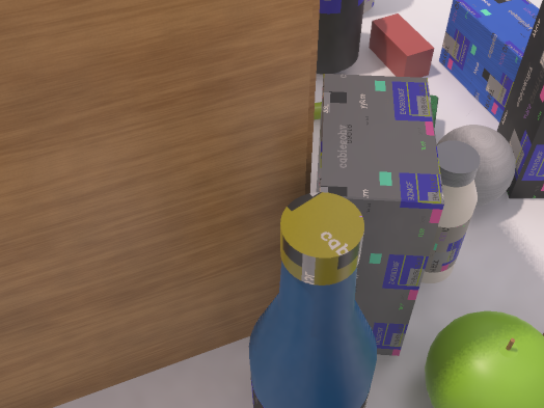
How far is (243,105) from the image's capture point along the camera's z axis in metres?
0.29

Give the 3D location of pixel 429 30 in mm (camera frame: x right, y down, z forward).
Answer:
(175, -193, 694)

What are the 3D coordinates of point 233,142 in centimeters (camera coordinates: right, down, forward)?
(-1.9, -3.0, 30.6)

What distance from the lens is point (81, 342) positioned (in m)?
0.38

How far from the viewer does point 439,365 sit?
0.38 m

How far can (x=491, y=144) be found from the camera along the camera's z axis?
1.590 ft

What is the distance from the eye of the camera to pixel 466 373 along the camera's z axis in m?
0.36

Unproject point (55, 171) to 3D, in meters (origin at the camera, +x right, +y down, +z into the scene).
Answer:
(-0.095, -0.014, 0.278)

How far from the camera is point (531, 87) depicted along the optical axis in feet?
1.58

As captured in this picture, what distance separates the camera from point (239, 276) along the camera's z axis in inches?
15.48

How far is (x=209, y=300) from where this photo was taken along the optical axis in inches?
15.74

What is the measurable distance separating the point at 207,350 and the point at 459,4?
1.306 feet

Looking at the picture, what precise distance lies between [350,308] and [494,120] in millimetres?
408

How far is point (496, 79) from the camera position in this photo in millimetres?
579
